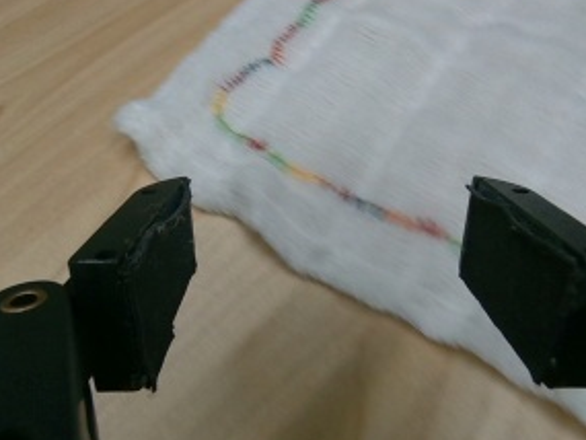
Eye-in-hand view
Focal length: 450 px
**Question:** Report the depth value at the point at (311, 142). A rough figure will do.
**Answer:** Approximately 16cm

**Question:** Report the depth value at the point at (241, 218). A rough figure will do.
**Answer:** Approximately 15cm

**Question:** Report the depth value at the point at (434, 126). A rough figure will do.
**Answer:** Approximately 16cm

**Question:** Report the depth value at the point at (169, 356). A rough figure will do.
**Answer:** Approximately 13cm

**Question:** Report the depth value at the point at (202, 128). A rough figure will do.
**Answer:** Approximately 16cm

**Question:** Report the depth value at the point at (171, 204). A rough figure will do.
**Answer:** Approximately 9cm

